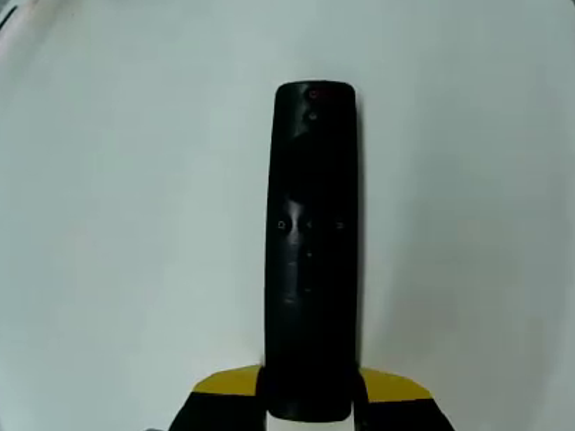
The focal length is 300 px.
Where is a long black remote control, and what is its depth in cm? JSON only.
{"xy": [315, 170], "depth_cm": 11.7}
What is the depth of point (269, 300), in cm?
11.6
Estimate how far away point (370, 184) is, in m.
0.131
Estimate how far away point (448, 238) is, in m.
0.126
